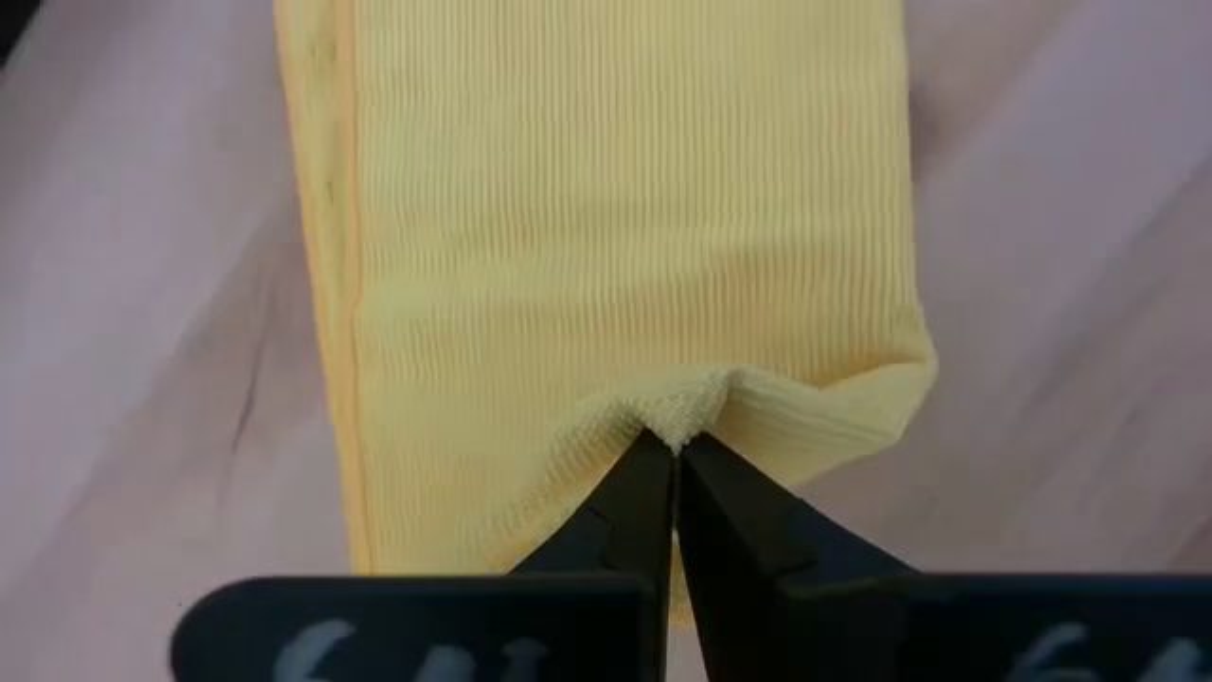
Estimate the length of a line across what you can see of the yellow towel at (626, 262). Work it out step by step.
Physical span: about 14.5 cm
Edges: (316, 292), (911, 236)
Span in the image = sqrt((911 - 316)^2 + (292 - 236)^2) = 598 px
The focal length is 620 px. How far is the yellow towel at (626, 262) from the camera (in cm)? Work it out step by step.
Distance from the camera = focal length * physical span / span in the image = 620 * 14.5 / 598 = 15.0 cm
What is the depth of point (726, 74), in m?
0.142
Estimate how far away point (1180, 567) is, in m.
0.140
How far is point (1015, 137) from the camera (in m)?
0.142
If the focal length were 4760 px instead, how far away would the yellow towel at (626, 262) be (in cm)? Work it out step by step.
Distance from the camera = focal length * physical span / span in the image = 4760 * 14.5 / 598 = 115.4 cm
